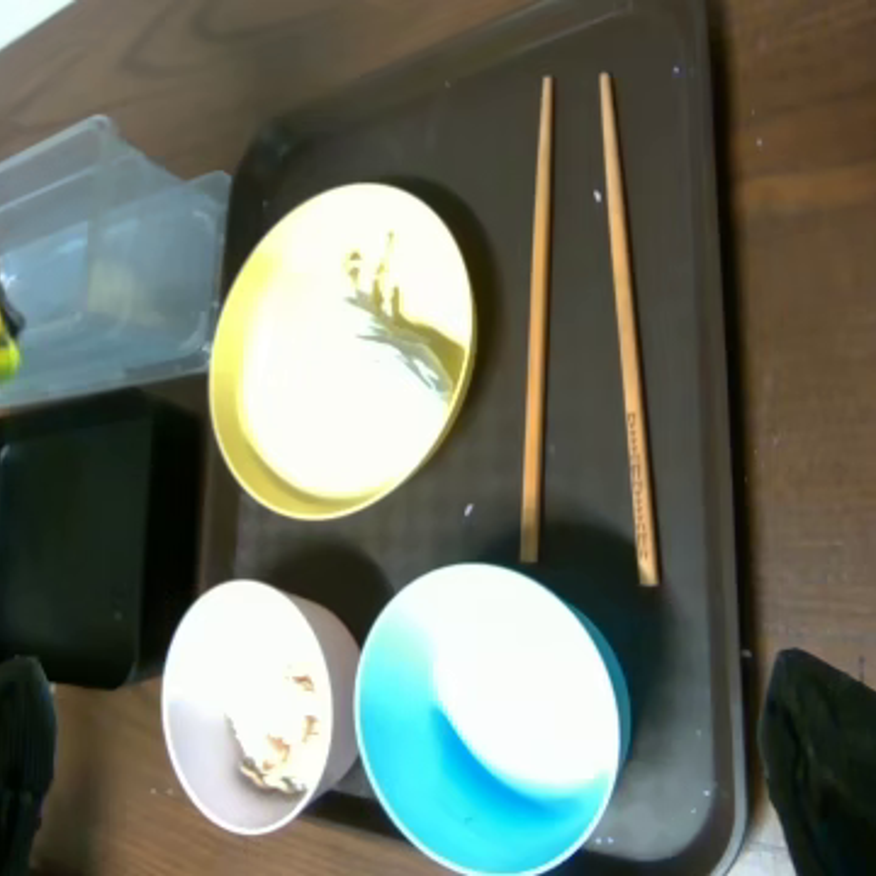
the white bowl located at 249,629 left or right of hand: left
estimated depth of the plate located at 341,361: 445 millimeters
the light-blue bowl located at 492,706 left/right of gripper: right
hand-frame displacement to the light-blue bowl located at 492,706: right: 44 millimeters, down: 188 millimeters, forward: 201 millimeters
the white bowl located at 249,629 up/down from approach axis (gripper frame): down: 199 millimeters
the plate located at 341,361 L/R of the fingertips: left
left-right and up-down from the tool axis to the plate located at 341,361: left: 31 millimeters, down: 76 millimeters
